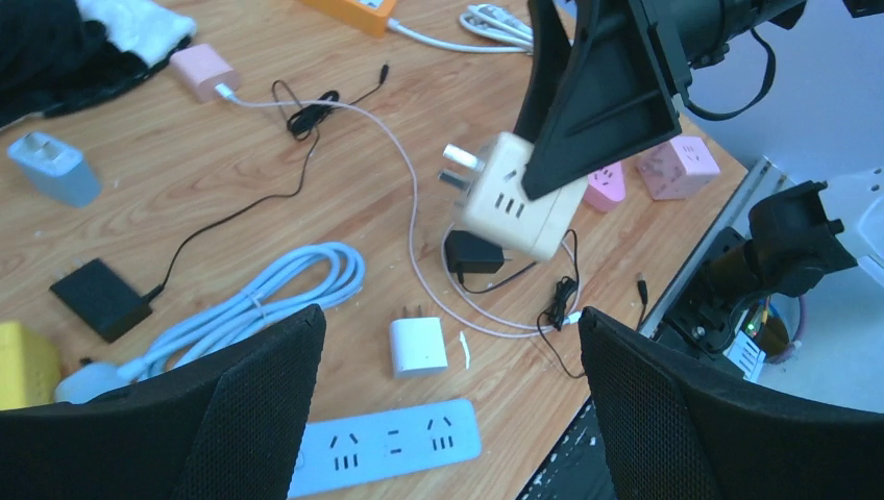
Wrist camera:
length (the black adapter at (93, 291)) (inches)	2.1
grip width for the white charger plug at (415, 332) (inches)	1.6
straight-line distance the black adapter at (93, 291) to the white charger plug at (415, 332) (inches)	9.0
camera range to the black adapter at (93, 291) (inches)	12.0
